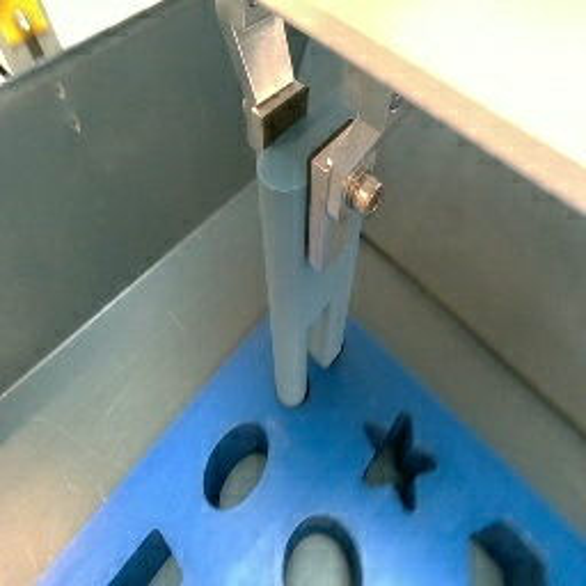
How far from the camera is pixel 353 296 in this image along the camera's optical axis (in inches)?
12.94

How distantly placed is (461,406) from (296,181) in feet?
0.752

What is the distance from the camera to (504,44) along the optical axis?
65 mm

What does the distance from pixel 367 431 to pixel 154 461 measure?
13.3 cm

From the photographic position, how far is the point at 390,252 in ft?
1.124

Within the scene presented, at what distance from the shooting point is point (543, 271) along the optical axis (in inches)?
10.66

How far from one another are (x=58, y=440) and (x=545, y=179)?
32.6cm

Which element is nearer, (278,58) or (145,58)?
(278,58)

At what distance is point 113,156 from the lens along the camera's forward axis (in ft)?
0.979

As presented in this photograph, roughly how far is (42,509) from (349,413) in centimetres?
22.6

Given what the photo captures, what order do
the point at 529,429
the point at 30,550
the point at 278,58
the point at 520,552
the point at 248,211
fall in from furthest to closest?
the point at 248,211 > the point at 529,429 > the point at 30,550 > the point at 520,552 > the point at 278,58

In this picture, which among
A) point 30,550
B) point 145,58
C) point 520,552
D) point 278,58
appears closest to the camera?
point 278,58

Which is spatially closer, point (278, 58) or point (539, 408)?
point (278, 58)

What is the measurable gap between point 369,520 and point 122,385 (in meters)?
0.211

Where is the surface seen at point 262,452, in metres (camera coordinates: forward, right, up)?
(0.251, -0.017, -0.084)

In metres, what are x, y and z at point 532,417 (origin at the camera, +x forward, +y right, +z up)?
(0.272, 0.190, -0.072)

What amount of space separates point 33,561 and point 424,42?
31.4cm

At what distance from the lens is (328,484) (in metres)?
0.210

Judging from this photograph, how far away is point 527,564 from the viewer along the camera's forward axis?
0.199 metres

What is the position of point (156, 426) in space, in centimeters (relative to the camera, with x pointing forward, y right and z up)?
(28.0, -10.2, -7.9)

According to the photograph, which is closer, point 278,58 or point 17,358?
point 278,58

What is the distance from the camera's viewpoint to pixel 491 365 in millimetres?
293

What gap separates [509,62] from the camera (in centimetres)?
6.4
